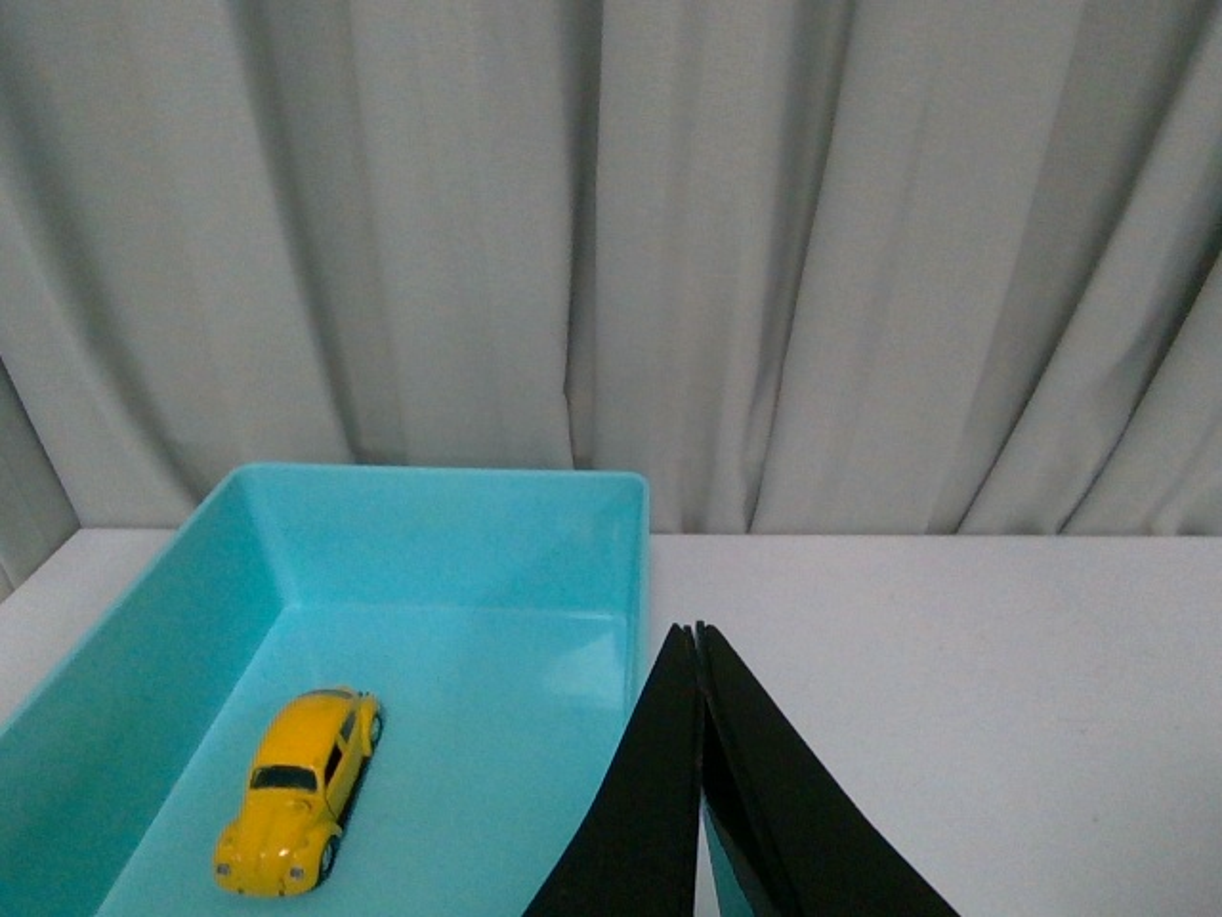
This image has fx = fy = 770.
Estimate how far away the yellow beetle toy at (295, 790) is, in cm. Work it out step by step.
True span ≈ 4.6 cm
Edges: (251, 775), (348, 810)
Apparent span = √((348 - 251)² + (810 - 775)²) = 103 px
Distance from the camera = focal length × true span / apparent span = 770 × 4.6 / 103 = 34.4 cm
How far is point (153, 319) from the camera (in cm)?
46.5
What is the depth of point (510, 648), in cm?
45.4
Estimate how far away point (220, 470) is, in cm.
52.6
